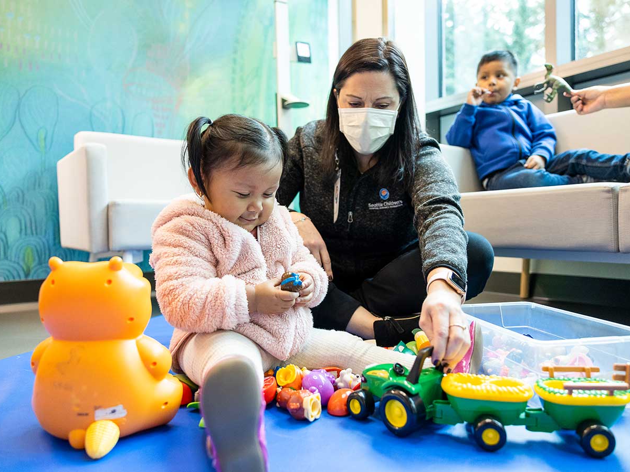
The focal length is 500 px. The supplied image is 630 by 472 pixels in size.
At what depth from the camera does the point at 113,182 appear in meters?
2.43

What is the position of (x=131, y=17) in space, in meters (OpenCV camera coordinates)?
(-0.96, -1.14, 2.65)

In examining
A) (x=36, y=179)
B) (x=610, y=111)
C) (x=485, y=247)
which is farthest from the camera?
(x=36, y=179)

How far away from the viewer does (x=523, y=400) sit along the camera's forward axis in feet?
2.08

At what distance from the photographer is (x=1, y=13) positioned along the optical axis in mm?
2313

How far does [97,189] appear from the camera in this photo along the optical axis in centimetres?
194

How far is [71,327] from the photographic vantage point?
69cm

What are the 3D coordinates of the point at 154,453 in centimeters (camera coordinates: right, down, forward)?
(-21, 29, 66)

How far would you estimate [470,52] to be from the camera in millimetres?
2799

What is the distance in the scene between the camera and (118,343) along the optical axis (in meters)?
0.71

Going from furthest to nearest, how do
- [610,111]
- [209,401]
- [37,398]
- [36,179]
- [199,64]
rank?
[199,64] → [36,179] → [610,111] → [37,398] → [209,401]

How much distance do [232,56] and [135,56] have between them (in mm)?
588

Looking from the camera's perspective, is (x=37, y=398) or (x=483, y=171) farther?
(x=483, y=171)

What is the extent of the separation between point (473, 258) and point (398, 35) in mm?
2046

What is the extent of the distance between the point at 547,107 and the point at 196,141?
6.37 ft

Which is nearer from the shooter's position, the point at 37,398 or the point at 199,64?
the point at 37,398

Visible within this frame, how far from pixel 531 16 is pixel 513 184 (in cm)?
116

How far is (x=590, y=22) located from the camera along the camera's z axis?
2.23 metres

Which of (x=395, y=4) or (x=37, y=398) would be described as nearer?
(x=37, y=398)

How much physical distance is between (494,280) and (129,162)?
72.8 inches

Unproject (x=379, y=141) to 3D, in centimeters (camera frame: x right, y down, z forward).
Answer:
(14, -20, 109)

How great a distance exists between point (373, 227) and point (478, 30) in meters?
2.03

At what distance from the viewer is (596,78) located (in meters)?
2.14
